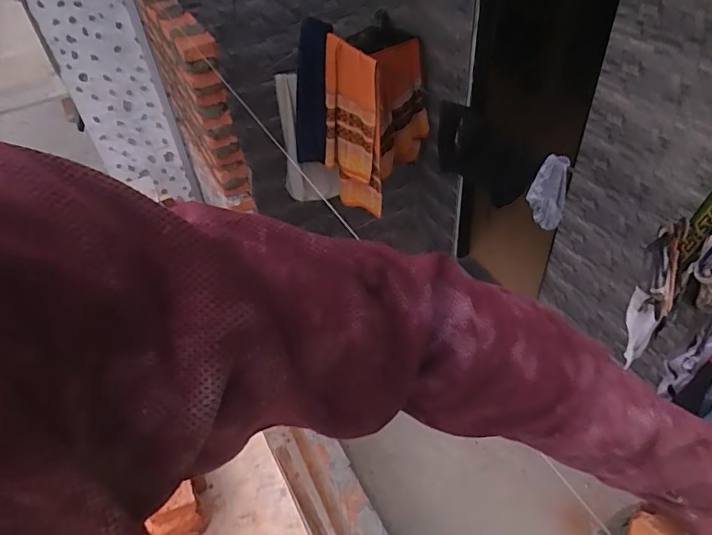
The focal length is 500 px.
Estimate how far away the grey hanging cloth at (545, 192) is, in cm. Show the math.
Edge pixels: (553, 154), (541, 228)
Actual span ≈ 24.3 cm
Span in the image = √((553 − 541)² + (228 − 154)²) = 75 px
Distance = focal length × actual span ÷ span in the image = 500 × 24.3 ÷ 75 = 162.0 cm
